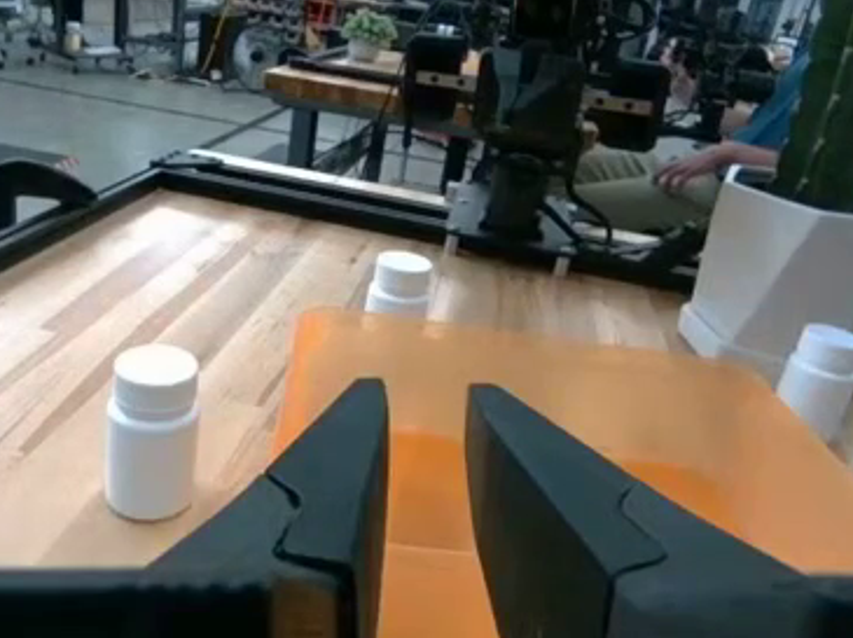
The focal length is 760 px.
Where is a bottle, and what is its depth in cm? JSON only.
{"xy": [155, 382], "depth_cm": 31.2}
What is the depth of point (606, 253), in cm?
74.1
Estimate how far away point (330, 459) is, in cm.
7.8
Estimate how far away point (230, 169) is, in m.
0.852
